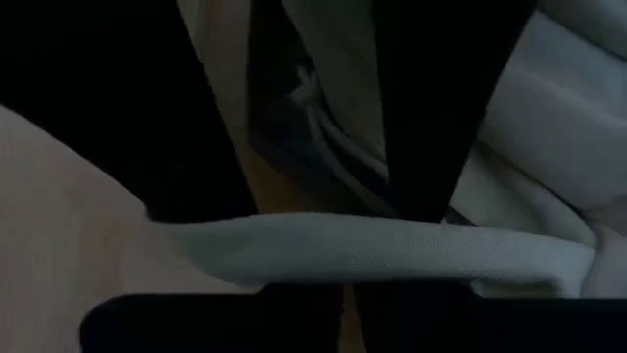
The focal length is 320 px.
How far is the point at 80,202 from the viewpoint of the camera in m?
0.137

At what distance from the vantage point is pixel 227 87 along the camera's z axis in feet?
0.436

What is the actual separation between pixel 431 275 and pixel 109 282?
12.2 cm

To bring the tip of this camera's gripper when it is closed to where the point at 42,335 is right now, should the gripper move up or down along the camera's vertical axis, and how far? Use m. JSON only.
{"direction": "down", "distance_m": 0.040}

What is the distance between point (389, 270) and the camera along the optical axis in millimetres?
69

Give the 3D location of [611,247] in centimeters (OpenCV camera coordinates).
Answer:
(10.1, 2.4, 10.8)

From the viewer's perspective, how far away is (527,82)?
105 mm

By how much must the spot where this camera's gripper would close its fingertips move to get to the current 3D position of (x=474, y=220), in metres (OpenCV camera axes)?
(0.044, -0.004, 0.000)

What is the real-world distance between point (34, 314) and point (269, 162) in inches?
4.21

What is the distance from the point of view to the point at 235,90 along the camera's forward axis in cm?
13.2

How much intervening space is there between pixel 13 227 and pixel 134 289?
0.197 feet

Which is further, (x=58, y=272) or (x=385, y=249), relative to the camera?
(x=58, y=272)

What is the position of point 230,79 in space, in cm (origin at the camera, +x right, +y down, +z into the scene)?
(-3.5, -4.1, 13.2)

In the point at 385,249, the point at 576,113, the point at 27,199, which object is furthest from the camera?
the point at 27,199

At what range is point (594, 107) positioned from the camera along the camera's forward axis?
4.07 inches

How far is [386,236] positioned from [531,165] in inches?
2.83

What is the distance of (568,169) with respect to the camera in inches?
4.20

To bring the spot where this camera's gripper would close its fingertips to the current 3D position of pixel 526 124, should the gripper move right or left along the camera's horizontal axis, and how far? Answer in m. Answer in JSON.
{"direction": "right", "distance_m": 0.060}

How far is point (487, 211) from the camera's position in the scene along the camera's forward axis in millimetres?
111

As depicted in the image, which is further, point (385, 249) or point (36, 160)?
point (36, 160)

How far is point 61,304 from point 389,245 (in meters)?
0.130

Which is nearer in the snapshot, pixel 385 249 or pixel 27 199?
pixel 385 249

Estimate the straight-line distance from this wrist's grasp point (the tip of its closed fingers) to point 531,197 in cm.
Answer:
6.7

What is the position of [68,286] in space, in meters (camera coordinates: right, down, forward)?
(-0.098, 0.043, 0.125)

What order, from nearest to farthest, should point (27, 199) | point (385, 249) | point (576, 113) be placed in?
1. point (385, 249)
2. point (576, 113)
3. point (27, 199)

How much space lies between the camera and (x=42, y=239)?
131mm

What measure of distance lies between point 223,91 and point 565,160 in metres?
0.129
